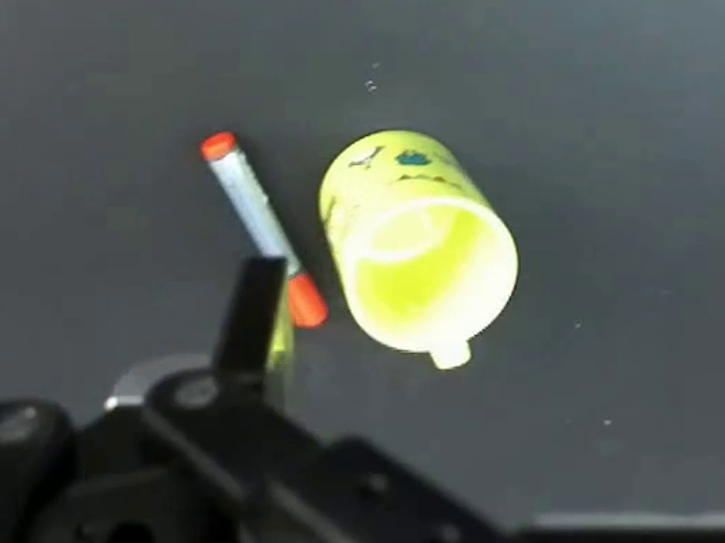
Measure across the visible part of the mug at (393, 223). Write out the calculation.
True span ≈ 12.5 cm
Endpoints: (338, 152), (477, 333)
Span in pixels = √((477 − 338)² + (333 − 152)²) = 228 px
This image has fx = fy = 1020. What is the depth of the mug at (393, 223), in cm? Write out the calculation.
Depth = focal length × true span ÷ span in pixels = 1020 × 12.5 ÷ 228 = 55.9 cm
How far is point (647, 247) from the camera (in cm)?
64.0
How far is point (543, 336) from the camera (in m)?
0.651
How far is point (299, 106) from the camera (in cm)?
55.6
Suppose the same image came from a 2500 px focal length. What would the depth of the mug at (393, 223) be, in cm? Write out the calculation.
Depth = focal length × true span ÷ span in pixels = 2500 × 12.5 ÷ 228 = 137.1 cm
